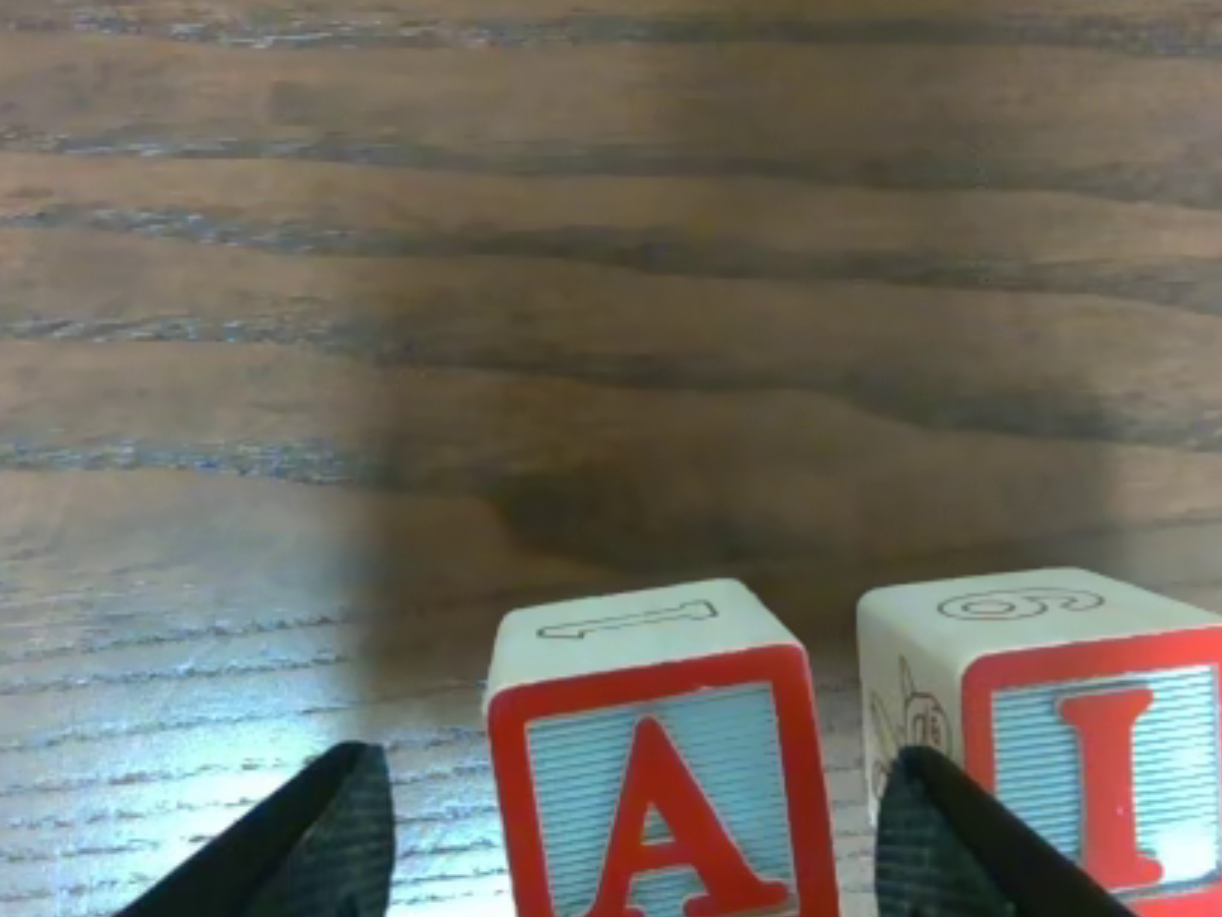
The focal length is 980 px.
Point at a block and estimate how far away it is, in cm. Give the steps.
Location: (651, 684)
Opposite edges: (502, 808), (819, 757)
Size in the image = √((819 - 502)² + (808 - 757)²) = 321 px
Actual size ≈ 2.9 cm
Distance from the camera = focal length · actual size / size in the image = 980 · 2.9 / 321 = 8.9 cm
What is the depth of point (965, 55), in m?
0.116
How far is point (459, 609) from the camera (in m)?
0.115
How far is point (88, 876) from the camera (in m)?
0.114
